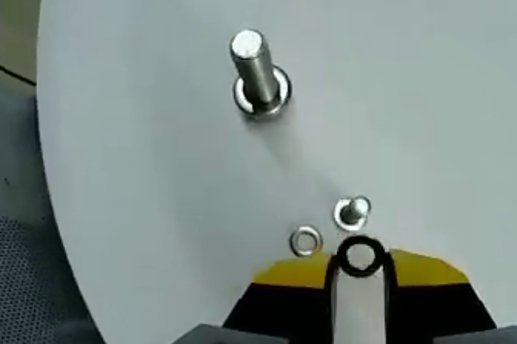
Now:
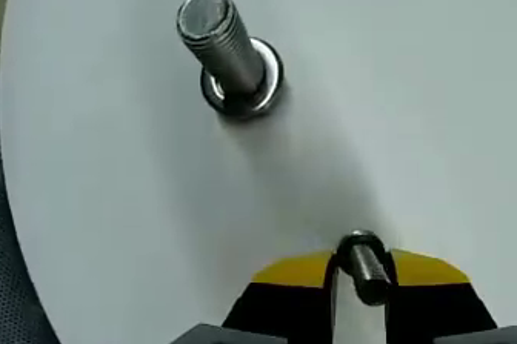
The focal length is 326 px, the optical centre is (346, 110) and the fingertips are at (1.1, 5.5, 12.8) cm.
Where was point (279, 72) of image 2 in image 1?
[288, 87]
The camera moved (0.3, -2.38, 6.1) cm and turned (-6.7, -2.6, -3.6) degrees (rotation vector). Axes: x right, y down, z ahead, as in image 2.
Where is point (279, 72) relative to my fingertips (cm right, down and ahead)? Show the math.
Match in image 1: (288, 87)
Lens distortion: small
With the camera's turn undone = (288, 87) rotated by (6.7, 2.6, 3.6) degrees = (305, 45)
Shift in y = 45 − 72 = -27 px
Pixels from centre = 45 − 110 = -65 px
Depth = (focal length × move down − pixels from centre × move ahead) ÷ shift = (326 × (-2.38) − (-65) × 6.1) ÷ (-27) = (-775.88 − (-396.5)) ÷ (-27) = -379.38 ÷ (-27) = 14.1 cm
Right of the camera = (x − centre x) × depth ÷ focal length = (279 − 346) × 14.1 ÷ 326 = -2.9 cm
Down from the camera = (y − centre y) × depth ÷ focal length = (72 − 110) × 14.1 ÷ 326 = -1.6 cm
From the fingertips = (right, down, depth) − fingertips = (-2.9, -1.6, 14.1) − (1.1, 5.5, 12.8) = (-4.0, -7.1, 1.3) cm
Between the fingers? no
